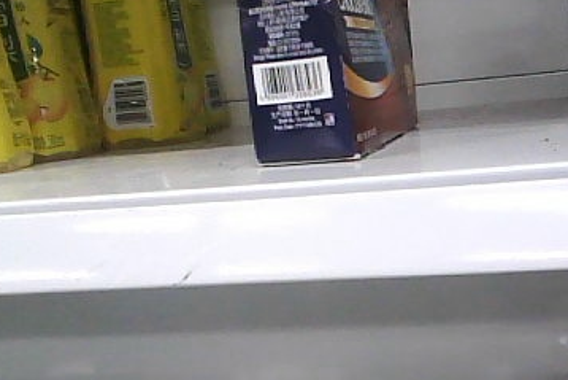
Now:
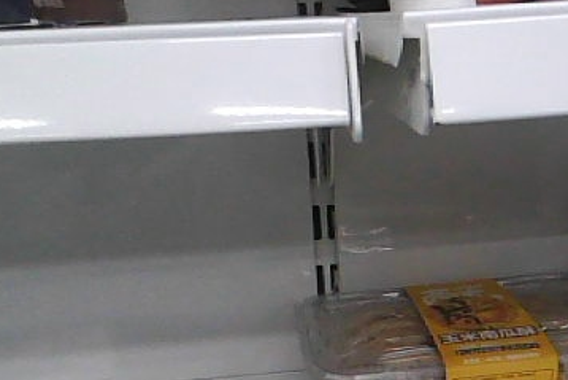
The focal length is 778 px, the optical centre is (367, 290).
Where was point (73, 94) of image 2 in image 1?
[399, 236]
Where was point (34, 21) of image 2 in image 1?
[357, 155]
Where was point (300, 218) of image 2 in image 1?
[564, 293]
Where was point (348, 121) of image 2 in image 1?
out of view
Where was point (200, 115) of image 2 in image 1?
[512, 255]
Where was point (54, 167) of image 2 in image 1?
hidden
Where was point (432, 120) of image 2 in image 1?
out of view
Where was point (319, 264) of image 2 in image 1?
out of view
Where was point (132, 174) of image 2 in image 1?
hidden
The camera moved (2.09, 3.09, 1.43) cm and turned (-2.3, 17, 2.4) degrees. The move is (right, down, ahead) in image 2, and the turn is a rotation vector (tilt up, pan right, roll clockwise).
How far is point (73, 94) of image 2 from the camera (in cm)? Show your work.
In image 1: (399, 236)
Lens distortion: small
Without the rotation = (399, 236) rotated by (2.3, -17, -2.4) degrees = (160, 206)
Parallax in y = 206 - 94 = 112 px
Pixels from centre = 206 - 290 = -84 px
Depth = (focal length × move down - pixels from centre × move ahead) / parallax = (778 × 3.09 - (-84) × 1.43) / 112 = (2404.02 - (-120.12)) / 112 = 2524.14 / 112 = 22.5 cm
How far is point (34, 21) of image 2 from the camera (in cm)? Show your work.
In image 1: (357, 155)
Lens distortion: small
Without the rotation = (357, 155) rotated by (2.3, -17, -2.4) degrees = (110, 120)
Parallax in y = 120 - 21 = 99 px
Pixels from centre = 120 - 290 = -170 px
Depth = (focal length × move down - pixels from centre × move ahead) / parallax = (778 × 3.09 - (-170) × 1.43) / 99 = (2404.02 - (-243.1)) / 99 = 2647.12 / 99 = 26.7 cm
